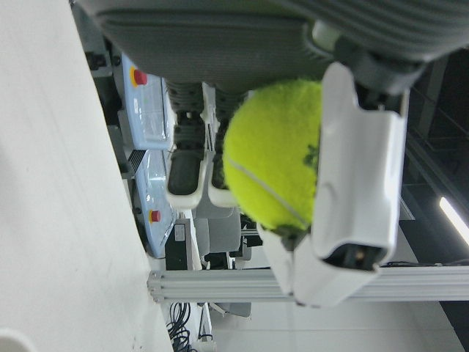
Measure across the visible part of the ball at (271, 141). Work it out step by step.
Physical size ≈ 4.9 cm
Opposite edges: (266, 228), (275, 83)
Size in the image = √((275 − 266)² + (228 − 83)²) = 145 px
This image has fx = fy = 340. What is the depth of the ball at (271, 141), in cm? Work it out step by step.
Distance from the camera = focal length × physical size / size in the image = 340 × 4.9 / 145 = 11.5 cm
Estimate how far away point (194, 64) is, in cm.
9.9
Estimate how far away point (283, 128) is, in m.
0.11
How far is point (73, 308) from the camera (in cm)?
40.0
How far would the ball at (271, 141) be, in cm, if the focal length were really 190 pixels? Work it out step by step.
Distance from the camera = focal length × physical size / size in the image = 190 × 4.9 / 145 = 6.4 cm
